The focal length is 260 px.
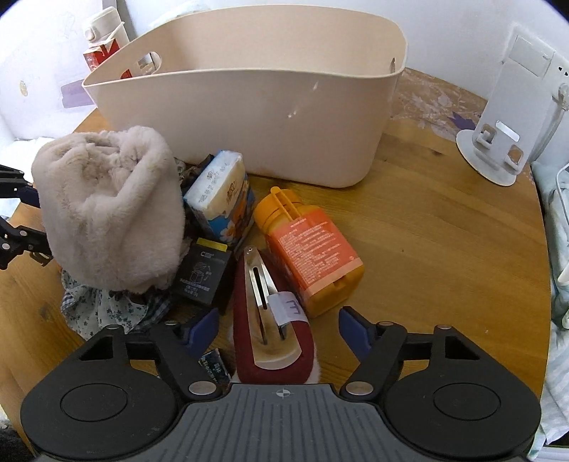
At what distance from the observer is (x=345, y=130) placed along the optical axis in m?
0.16

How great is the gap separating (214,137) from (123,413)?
20.6 centimetres

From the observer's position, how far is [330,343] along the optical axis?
0.18 meters

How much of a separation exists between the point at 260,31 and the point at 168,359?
37.1 centimetres

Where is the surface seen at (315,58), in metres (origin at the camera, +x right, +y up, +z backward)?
(0.042, 0.246, -0.274)

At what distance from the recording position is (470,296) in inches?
7.26

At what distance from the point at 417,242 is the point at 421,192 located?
2.25 inches

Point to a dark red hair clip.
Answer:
[272, 320]

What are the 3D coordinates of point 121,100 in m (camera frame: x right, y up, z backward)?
(-0.139, 0.128, -0.168)

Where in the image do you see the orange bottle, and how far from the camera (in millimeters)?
(309, 245), 153 millimeters

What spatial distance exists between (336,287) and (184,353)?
9.8cm

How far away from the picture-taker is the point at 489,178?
22.2 centimetres

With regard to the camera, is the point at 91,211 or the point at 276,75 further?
the point at 276,75

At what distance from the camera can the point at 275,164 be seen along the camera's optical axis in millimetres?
220

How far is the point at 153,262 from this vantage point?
0.14 m

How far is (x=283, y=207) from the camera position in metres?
0.17

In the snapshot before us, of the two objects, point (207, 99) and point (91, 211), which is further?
point (207, 99)

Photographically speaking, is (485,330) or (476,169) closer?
(485,330)

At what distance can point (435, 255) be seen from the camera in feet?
0.67
